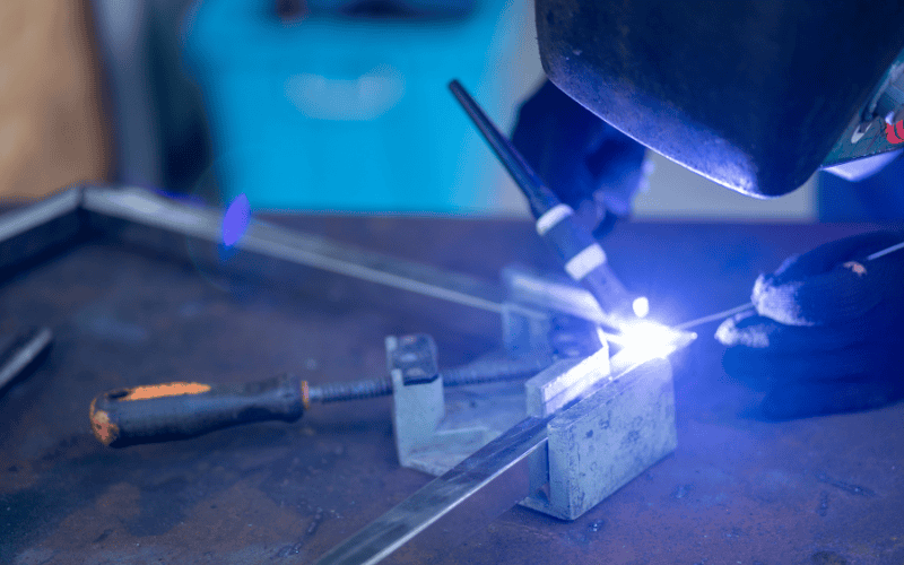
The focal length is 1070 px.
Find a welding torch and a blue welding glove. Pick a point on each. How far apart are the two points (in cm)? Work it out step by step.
Welding torch: at (557, 223), depth ≈ 58.7 cm
Blue welding glove: at (580, 157), depth ≈ 72.6 cm
Offset in the image plane ≈ 6.0 cm
Depth offset = 72.6 - 58.7 = 13.9 cm
Straight-line distance = √(offset in the image plane² + depth offset²) = √(6.0² + 13.9²) = 15.1 cm
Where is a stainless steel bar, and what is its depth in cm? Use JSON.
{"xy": [297, 249], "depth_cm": 77.8}
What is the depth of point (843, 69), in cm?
42.8
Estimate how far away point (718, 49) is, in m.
0.439
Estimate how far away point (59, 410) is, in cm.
64.9
